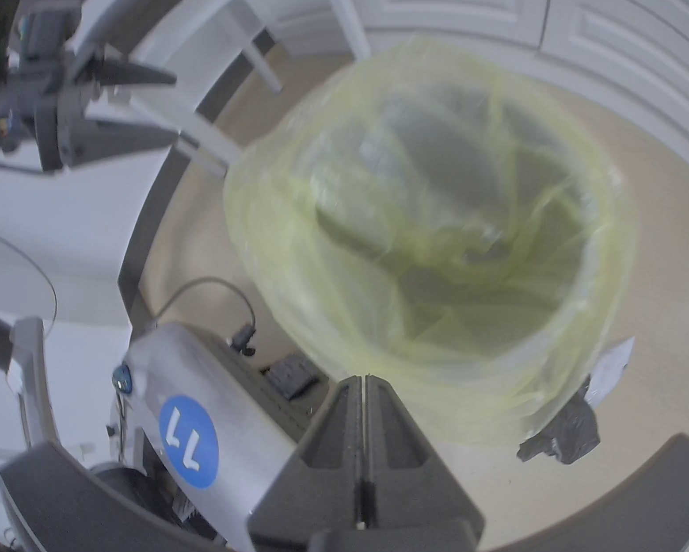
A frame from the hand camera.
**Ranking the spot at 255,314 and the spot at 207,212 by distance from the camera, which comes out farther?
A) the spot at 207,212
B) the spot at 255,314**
A) the spot at 207,212

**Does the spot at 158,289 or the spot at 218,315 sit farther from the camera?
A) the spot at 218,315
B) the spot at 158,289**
B) the spot at 158,289

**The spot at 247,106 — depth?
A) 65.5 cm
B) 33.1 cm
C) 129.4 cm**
A) 65.5 cm

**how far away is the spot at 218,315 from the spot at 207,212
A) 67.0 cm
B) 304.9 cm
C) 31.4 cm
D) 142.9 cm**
C) 31.4 cm

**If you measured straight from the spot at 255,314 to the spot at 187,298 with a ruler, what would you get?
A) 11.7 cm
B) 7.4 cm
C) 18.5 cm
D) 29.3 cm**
D) 29.3 cm

